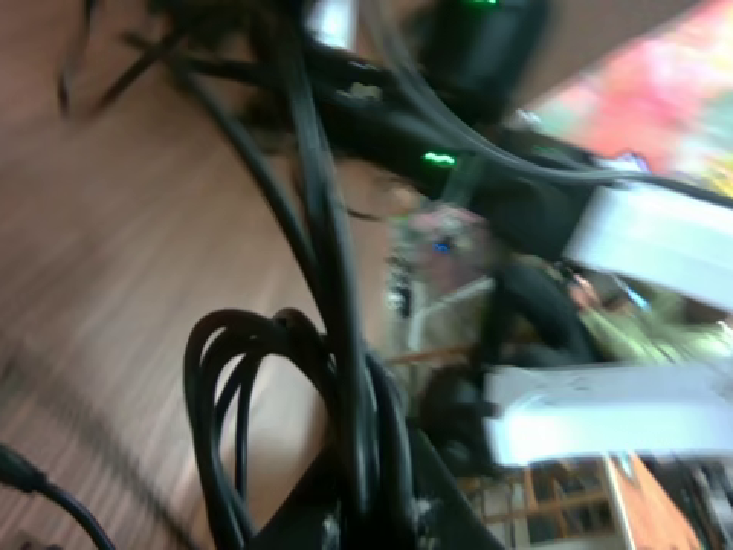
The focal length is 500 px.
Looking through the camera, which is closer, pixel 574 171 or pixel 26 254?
pixel 574 171

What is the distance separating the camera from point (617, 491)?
1296mm

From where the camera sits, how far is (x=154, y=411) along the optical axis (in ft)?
1.121

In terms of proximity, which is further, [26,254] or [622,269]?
[26,254]

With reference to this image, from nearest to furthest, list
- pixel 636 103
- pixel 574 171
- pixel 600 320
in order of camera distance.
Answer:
pixel 574 171 → pixel 600 320 → pixel 636 103

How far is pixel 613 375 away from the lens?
14.13 inches

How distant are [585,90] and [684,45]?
319 mm

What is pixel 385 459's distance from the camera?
7.6 centimetres

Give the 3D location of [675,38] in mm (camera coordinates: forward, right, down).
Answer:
(1558, 1004, -767)

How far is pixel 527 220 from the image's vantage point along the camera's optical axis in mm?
271

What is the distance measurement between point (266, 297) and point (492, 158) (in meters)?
0.285

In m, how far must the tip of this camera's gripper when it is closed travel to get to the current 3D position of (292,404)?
0.373

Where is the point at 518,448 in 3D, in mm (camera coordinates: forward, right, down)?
(361, 113, 128)

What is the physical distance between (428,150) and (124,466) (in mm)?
266

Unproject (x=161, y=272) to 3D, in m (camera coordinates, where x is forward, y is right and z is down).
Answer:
(0.394, -0.161, -0.002)

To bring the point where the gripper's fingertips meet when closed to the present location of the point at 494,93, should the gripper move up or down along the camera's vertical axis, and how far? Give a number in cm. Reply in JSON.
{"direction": "up", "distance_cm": 13.4}

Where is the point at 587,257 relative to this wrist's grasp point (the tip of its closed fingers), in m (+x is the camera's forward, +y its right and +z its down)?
(0.183, 0.123, -0.044)

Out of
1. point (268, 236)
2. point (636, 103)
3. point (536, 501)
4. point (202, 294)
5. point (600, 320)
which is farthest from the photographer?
point (536, 501)

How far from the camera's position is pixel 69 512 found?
27.5cm

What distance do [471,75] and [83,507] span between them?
1.054 ft

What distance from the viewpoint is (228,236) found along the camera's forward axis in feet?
1.563

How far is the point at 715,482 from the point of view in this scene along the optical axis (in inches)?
111.77

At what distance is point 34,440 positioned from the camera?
27.7cm

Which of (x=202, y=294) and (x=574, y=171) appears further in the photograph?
(x=202, y=294)

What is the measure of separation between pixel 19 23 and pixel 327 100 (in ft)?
0.915

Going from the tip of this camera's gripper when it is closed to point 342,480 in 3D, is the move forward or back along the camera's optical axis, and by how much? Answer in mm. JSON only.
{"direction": "back", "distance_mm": 22}

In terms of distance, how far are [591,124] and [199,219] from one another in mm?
1671
